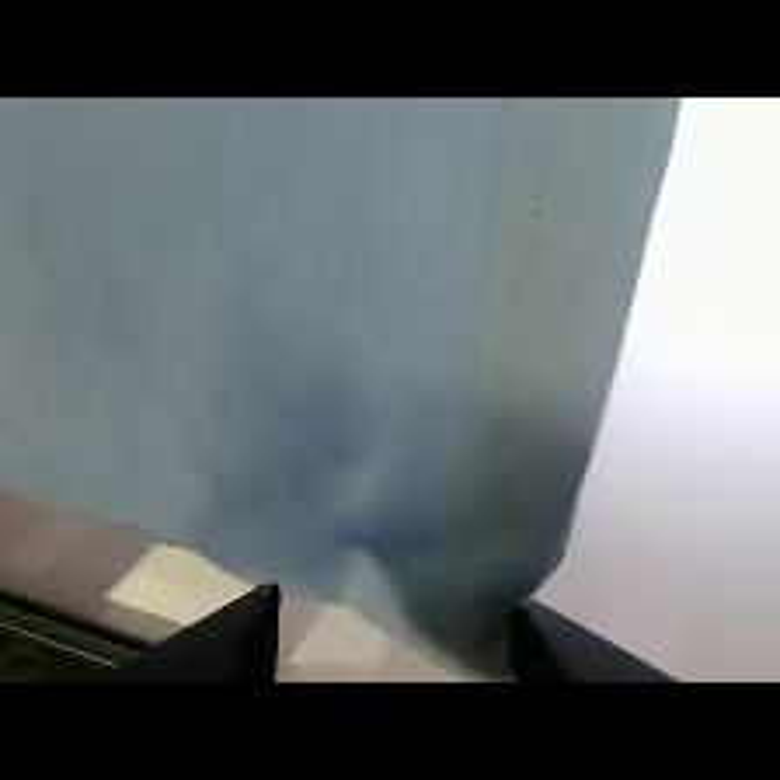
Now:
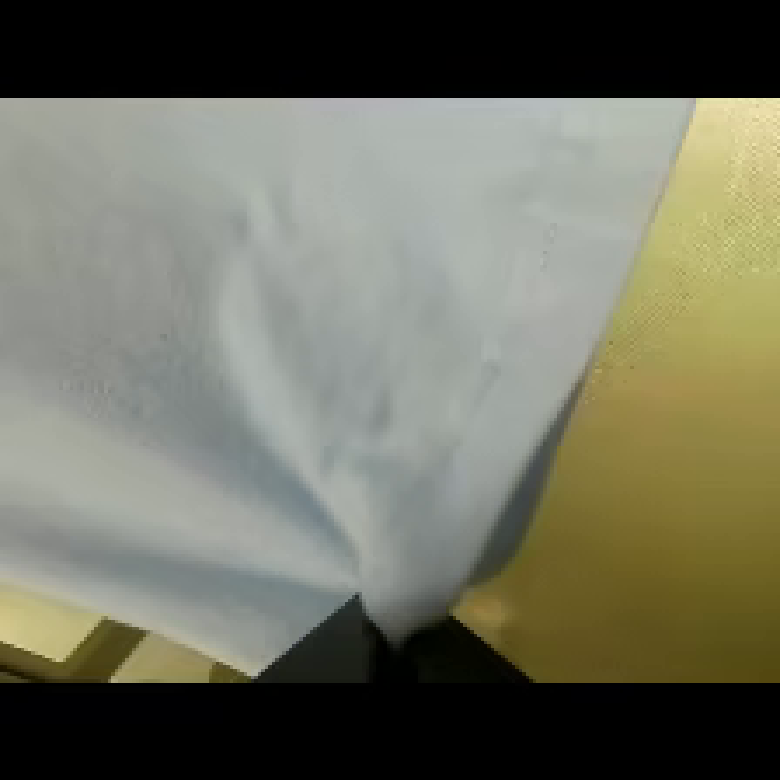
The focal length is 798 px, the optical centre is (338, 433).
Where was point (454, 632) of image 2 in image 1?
on the gripper
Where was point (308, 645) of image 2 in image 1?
on the gripper
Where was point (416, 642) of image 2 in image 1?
on the gripper
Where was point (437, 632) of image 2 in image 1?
on the gripper
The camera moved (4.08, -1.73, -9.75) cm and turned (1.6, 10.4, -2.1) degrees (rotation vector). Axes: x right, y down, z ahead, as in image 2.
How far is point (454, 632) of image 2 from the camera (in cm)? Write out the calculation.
Same point in image 1: it moves with the camera, so can't triangulate
Depth ≈ 15.8 cm
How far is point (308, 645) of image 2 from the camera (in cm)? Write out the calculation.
Same point in image 1: it moves with the camera, so can't triangulate
Depth ≈ 14.9 cm
